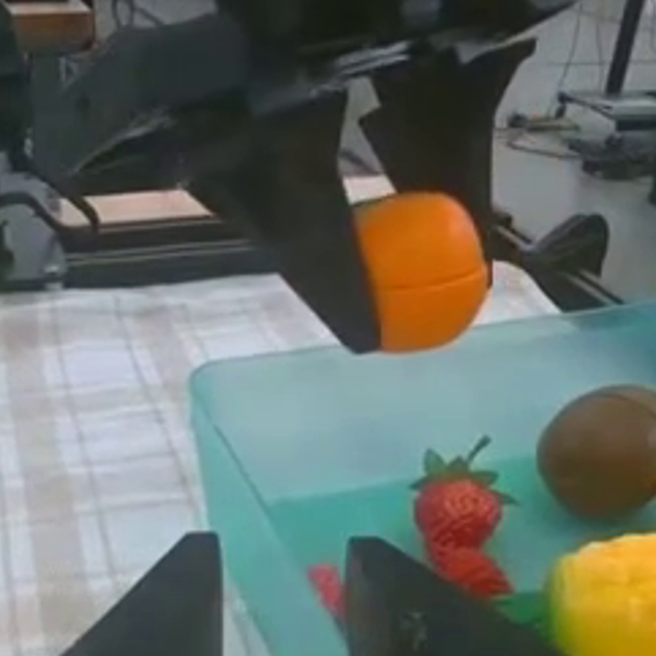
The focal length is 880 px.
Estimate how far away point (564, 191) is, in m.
3.46
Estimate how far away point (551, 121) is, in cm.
395.5
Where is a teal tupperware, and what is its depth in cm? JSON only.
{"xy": [314, 420], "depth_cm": 36.4}
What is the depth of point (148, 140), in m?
0.23
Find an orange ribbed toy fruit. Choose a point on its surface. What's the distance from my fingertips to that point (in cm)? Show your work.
Where the fingertips would meet: pixel (290, 588), depth ~ 10.9 cm
Orange ribbed toy fruit: pixel (417, 238), depth ~ 25.8 cm
Forward = object depth - fingertip depth = 25.8 - 10.9 = 14.9 cm
Right of the fingertips ~ 5.2 cm
Down from the fingertips ~ -7.7 cm
Distance = sqrt(forward**2 + right**2 + down**2) = sqrt(14.9**2 + 5.2**2 + (-7.7)**2) = 17.6 cm
